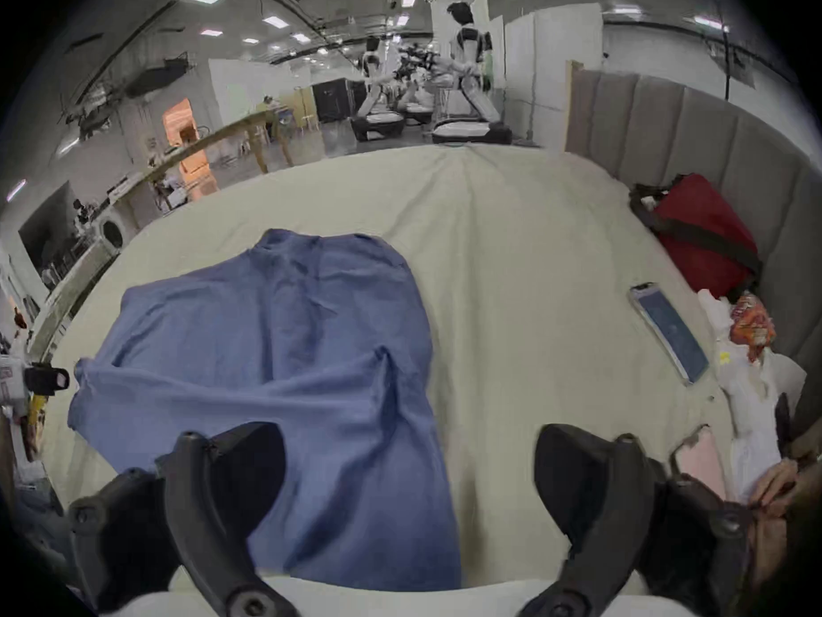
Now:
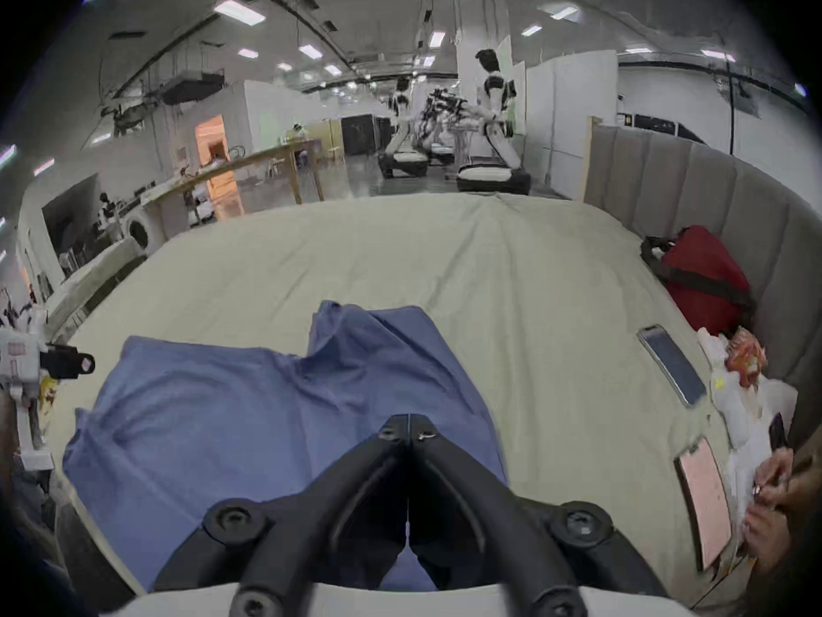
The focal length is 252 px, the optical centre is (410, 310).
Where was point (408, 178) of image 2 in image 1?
[383, 139]
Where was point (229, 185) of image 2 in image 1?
[202, 169]
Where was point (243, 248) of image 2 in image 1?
[205, 253]
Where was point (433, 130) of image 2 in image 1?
[408, 89]
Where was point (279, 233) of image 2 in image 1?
[240, 231]
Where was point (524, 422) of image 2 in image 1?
[498, 466]
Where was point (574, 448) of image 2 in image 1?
hidden
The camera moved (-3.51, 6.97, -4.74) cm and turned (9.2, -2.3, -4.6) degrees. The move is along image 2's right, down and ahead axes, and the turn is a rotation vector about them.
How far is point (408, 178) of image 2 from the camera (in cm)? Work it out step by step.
In image 1: (383, 139)
Lens distortion: too large to triangulate
Depth: about 345.7 cm
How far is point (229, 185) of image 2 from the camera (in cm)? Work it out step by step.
In image 1: (202, 169)
Lens distortion: too large to triangulate
Depth: about 535.3 cm
